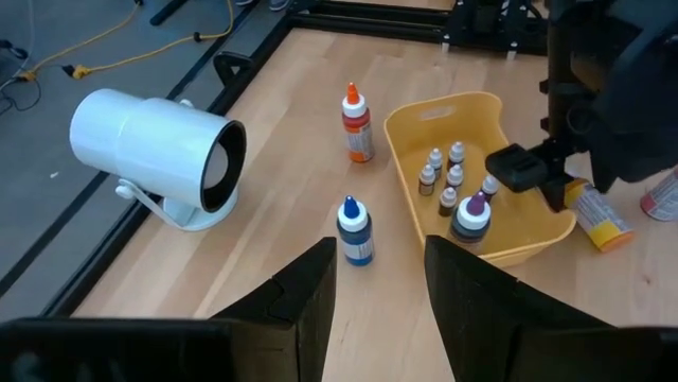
**Question:** checking depth order, the orange-red bottle at pixel (356, 125) or the spot at (180, 65) nearer the camera?
**Answer:** the orange-red bottle at pixel (356, 125)

**Question:** how far away is the blue bottle at pixel (355, 230) from the camera in this shot
(Unit: mm)
**Answer:** 326 mm

**Question:** Depth order question: does the big white cylinder at pixel (159, 143) come after the spot at (173, 53) going away from the camera?
**Answer:** no

**Question:** Checking: how far is the spot at (554, 194) from my camera right now, in mm?
**Answer:** 337 mm

**Question:** What's the distance to the spot at (407, 249) from the camera position, in mm?
**Answer:** 398 mm

**Question:** How far from the camera would you say the spot at (27, 157) is, in mm?
**Answer:** 1883 mm

**Question:** In terms of distance from the camera, does the spot at (233, 33) exceed the spot at (314, 294)?
**Answer:** yes

